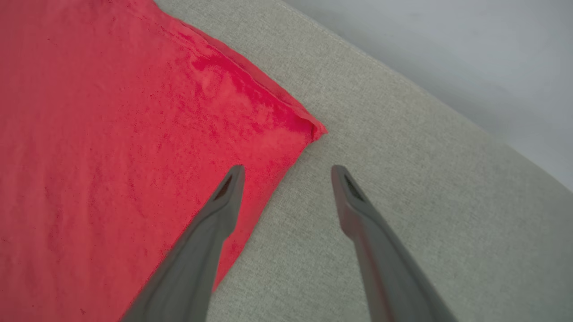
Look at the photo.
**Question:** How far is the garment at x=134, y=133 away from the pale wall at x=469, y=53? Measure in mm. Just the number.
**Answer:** 428

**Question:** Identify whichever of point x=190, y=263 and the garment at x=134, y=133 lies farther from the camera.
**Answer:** garment at x=134, y=133

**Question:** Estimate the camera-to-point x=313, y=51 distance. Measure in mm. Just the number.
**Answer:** 200

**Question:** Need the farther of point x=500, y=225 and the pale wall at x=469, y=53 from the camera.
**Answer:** pale wall at x=469, y=53

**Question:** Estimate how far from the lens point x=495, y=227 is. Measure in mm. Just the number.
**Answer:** 195

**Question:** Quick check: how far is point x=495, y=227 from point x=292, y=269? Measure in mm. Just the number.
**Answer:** 194

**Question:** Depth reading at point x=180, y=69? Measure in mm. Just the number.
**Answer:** 184

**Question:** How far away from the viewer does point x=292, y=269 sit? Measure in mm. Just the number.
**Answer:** 176

